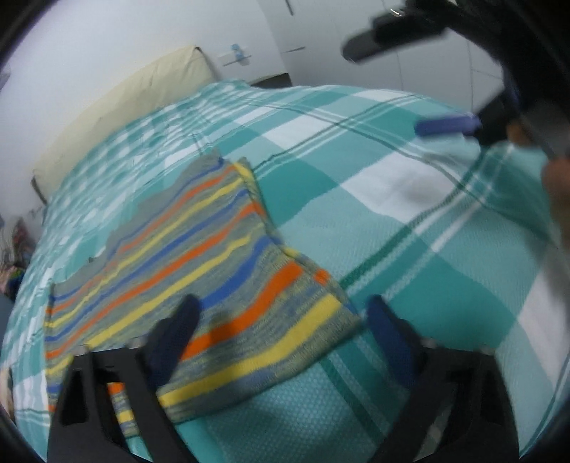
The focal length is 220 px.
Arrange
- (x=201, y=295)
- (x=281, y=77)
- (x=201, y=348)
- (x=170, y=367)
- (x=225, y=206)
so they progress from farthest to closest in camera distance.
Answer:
(x=281, y=77)
(x=225, y=206)
(x=201, y=295)
(x=201, y=348)
(x=170, y=367)

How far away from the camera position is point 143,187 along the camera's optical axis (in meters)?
0.347

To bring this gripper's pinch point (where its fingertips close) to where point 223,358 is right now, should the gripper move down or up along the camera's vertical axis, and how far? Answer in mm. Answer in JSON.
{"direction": "down", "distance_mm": 35}

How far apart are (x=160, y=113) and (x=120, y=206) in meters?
1.056

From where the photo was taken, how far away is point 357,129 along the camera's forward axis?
236 millimetres

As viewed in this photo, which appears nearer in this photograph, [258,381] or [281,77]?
[258,381]

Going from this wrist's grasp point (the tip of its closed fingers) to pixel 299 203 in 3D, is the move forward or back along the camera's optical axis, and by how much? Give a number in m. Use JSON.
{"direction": "forward", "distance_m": 0.057}

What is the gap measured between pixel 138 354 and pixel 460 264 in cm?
16.9

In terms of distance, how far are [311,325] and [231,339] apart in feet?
0.158

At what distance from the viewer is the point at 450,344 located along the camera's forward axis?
0.076 m

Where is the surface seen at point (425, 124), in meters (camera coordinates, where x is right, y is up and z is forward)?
(0.121, 0.095, 0.138)

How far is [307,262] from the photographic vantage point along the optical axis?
0.137 meters

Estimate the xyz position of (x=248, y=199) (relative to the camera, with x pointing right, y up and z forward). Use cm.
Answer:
(-3.0, 3.4, 19.9)

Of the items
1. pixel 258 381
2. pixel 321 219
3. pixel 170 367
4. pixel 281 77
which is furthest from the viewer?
pixel 281 77

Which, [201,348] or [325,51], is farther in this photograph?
[325,51]

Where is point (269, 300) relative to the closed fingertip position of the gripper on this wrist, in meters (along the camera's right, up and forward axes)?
(-0.007, -0.003, -0.005)

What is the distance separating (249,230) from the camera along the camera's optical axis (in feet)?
0.568

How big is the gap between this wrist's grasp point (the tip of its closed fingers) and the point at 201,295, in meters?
0.060

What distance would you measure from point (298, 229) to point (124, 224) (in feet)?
0.860

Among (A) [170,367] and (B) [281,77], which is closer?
(A) [170,367]

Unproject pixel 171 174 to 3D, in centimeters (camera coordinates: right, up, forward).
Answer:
(-18.4, 10.4, 32.4)

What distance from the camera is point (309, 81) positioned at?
1366 millimetres

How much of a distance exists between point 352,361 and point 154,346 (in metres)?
0.090

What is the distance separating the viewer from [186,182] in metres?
0.258

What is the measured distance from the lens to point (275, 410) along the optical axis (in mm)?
84

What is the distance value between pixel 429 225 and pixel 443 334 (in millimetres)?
75

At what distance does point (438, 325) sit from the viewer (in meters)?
0.085
